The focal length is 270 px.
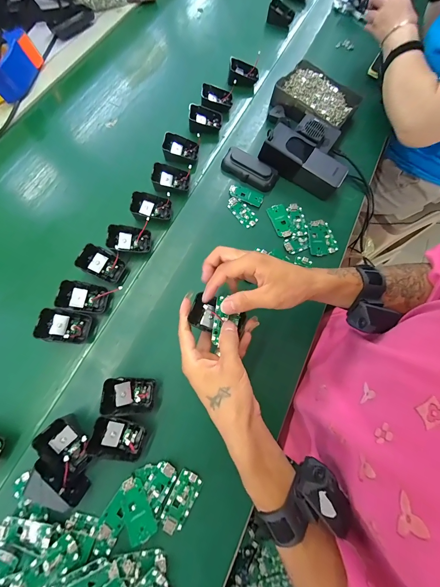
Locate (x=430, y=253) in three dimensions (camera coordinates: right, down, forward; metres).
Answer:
(0.300, -0.064, 0.380)

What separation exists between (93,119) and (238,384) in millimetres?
583

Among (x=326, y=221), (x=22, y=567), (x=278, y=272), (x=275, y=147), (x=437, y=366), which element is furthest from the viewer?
(x=326, y=221)

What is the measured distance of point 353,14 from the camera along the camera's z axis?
0.623m

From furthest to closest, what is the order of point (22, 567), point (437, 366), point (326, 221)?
point (326, 221), point (22, 567), point (437, 366)

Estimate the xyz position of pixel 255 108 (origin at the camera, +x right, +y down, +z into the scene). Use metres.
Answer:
(0.075, -0.401, 0.515)

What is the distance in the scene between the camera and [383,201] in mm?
715

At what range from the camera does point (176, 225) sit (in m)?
0.447

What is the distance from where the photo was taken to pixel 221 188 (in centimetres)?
47.7

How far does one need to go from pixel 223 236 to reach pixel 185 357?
23.3cm

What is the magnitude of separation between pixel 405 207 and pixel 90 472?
91.7cm

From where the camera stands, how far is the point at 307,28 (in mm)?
606

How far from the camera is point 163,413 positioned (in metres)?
0.399

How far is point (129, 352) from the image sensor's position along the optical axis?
40.8 cm

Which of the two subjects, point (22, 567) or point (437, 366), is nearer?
point (437, 366)

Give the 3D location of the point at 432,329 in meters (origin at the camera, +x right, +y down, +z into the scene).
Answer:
(0.201, 0.029, 0.265)

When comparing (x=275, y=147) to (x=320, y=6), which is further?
(x=320, y=6)

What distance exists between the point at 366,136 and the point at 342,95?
102mm

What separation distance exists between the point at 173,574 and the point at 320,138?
668 millimetres

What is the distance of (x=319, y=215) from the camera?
489 mm

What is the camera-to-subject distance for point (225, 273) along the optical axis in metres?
0.315

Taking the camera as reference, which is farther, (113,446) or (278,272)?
(113,446)

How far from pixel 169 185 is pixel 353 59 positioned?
58.6cm
